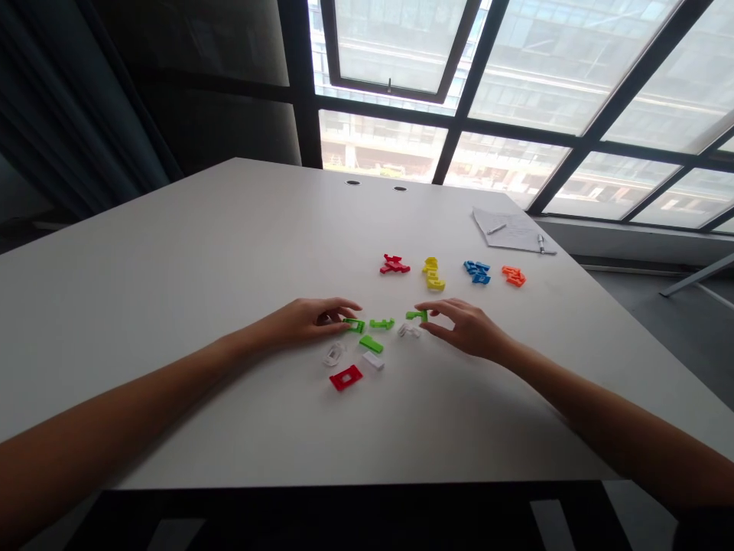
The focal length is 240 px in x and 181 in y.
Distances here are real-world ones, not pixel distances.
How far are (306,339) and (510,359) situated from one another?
0.27 metres

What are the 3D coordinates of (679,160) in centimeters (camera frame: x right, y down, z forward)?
(207.8, -102.5, 130.9)

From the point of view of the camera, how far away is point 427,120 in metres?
1.25

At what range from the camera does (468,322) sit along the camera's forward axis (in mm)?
313

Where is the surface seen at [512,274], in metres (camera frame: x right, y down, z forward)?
(0.351, -0.004, 0.534)

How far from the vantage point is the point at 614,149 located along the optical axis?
1.29 meters

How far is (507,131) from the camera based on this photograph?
50.25 inches

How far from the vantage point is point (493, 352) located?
0.967 ft

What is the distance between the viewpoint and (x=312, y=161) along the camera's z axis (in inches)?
62.65

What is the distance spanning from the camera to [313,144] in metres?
1.51

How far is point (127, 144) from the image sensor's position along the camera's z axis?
57.01 inches

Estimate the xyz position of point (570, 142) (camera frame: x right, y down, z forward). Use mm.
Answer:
(1251, -1094, 1307)

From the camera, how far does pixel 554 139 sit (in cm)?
129.9
